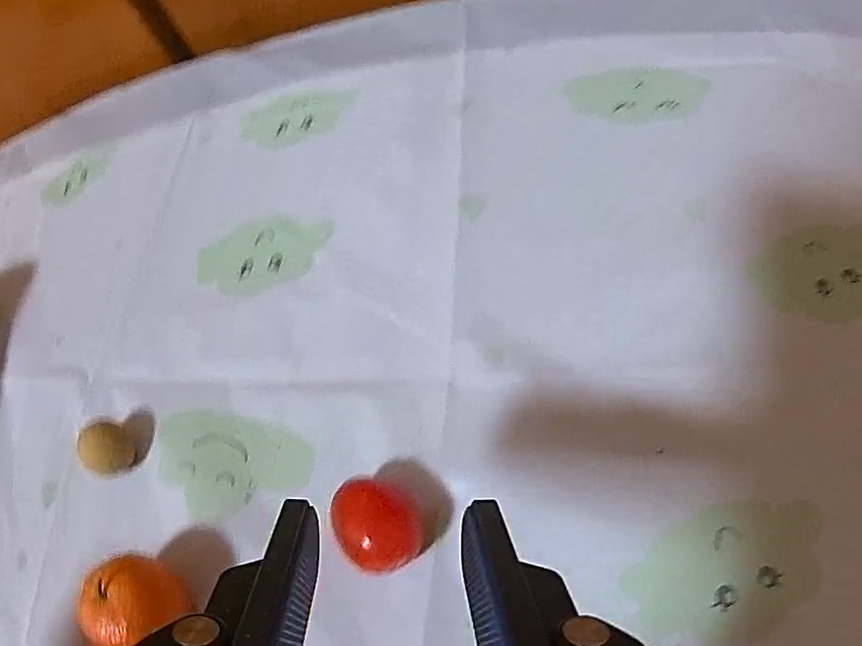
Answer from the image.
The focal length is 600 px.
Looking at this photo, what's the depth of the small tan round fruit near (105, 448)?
The depth of the small tan round fruit near (105, 448) is 0.222 m.
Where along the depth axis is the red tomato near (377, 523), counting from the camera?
Along the camera's viewing axis, the red tomato near (377, 523) is 0.173 m out.
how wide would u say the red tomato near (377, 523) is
The real-world width of the red tomato near (377, 523) is close to 0.026 m.
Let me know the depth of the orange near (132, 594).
The camera sees the orange near (132, 594) at a depth of 0.170 m.
